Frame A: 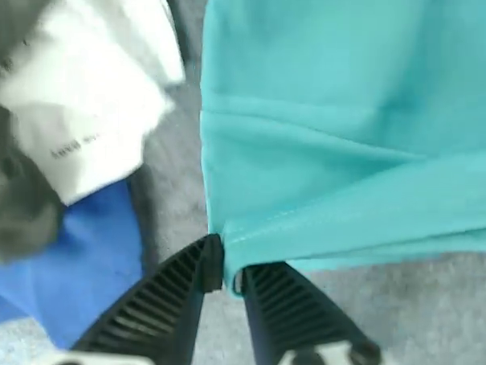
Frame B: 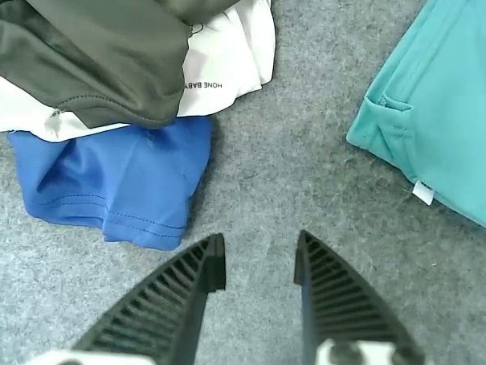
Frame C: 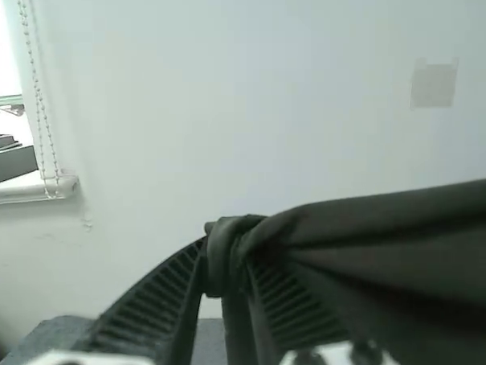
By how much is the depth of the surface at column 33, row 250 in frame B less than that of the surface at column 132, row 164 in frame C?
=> 10.1 inches
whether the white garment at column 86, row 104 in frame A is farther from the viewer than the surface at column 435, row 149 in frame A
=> Nope
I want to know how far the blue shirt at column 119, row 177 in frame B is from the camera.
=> Approx. 9.2 inches
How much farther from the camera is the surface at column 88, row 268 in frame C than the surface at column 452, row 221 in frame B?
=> 12.6 inches
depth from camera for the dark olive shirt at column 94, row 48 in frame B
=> Approx. 7.9 inches
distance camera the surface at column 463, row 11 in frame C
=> Approx. 18.7 inches
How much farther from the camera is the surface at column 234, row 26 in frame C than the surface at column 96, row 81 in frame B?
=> 10.7 inches
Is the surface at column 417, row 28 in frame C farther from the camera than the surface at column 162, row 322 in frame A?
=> Yep
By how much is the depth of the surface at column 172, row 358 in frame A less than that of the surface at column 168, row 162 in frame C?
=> 17.7 inches
